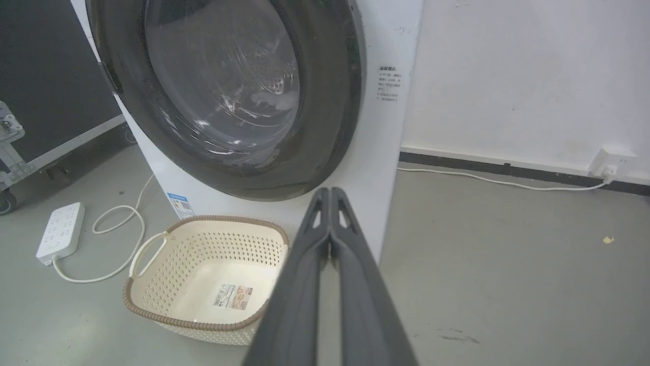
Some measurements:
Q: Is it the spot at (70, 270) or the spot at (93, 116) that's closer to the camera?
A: spot at (70, 270)
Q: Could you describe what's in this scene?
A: A white front-loading washing machine with a dark round door stands on a grey floor, with a cream perforated basket in front of it. A white power strip with a cord lies to the left, and another white cable runs along the wall to the right. Dark gripper fingers reach in from the bottom of the view.
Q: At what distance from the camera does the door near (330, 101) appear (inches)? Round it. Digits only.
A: 13
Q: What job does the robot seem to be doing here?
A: It may be a laundry task, since the gripper is in front of a washing machine and a basket, but no clothes are clearly visible.
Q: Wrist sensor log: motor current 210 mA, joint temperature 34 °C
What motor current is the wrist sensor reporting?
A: The reported motor current is 210 mA.
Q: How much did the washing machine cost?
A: I can't tell the washing machine's price from this photo.
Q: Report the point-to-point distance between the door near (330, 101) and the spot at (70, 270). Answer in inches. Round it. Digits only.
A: 34
